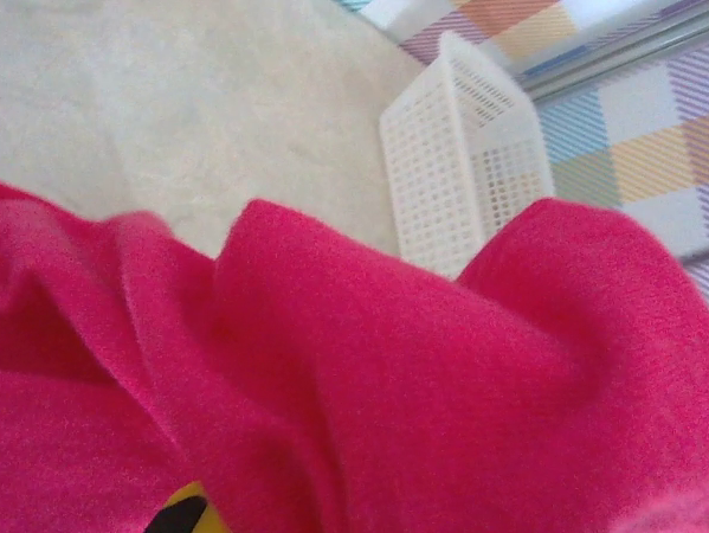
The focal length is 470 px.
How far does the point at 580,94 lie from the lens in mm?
696

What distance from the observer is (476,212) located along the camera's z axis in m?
0.38

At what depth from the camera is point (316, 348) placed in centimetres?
7.9

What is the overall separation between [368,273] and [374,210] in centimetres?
37.6

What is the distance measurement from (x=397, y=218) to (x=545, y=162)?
244 millimetres

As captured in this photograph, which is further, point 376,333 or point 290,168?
point 290,168

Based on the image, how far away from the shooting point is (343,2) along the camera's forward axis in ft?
1.59

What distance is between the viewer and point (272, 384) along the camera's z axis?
0.08m

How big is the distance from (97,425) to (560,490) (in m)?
0.17

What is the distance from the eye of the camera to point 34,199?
0.22 m

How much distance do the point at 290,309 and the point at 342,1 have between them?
491mm

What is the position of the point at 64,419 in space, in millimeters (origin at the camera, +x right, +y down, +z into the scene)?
(-105, 55, 166)

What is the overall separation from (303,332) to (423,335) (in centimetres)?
2.1

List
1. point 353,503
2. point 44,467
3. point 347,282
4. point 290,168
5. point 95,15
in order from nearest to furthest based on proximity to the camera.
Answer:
point 353,503 < point 347,282 < point 44,467 < point 95,15 < point 290,168

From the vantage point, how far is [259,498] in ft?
0.23

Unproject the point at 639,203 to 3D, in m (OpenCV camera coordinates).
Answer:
(0.399, -0.089, 0.645)

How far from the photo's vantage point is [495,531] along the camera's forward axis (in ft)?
0.19

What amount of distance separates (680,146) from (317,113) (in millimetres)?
512

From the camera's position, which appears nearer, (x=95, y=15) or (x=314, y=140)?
(x=95, y=15)

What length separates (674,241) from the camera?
61.9 centimetres

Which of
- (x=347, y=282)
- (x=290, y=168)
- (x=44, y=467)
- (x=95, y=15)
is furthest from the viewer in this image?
(x=290, y=168)

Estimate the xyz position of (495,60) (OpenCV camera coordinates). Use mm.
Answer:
(198, -288, 650)

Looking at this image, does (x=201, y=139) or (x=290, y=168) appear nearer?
(x=201, y=139)
